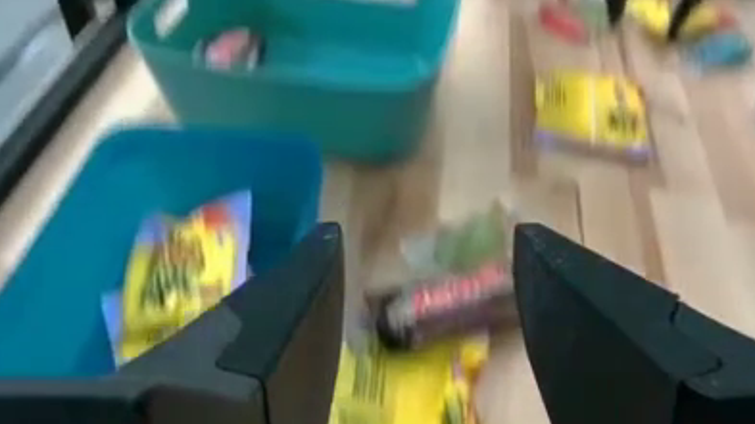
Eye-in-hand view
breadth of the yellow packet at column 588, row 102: 7.6 centimeters.
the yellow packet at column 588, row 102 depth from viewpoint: 44.6 centimeters.
